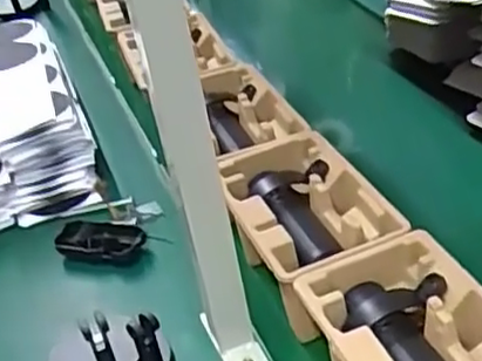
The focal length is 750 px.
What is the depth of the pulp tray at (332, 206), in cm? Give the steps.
Edge pixels: (248, 263), (390, 202)
Actual size ≈ 17.0 cm
Size in pixels = √((390 - 248)² + (263 - 202)²) = 155 px
Distance from the camera = focal length × actual size / size in pixels = 750 × 17.0 / 155 = 82.3 cm
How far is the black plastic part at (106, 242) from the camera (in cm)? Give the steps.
Edge pixels: (56, 237), (144, 244)
Actual size ≈ 11.0 cm
Size in pixels = √((144 - 56)² + (244 - 237)²) = 88 px
Distance from the camera = focal length × actual size / size in pixels = 750 × 11.0 / 88 = 93.8 cm
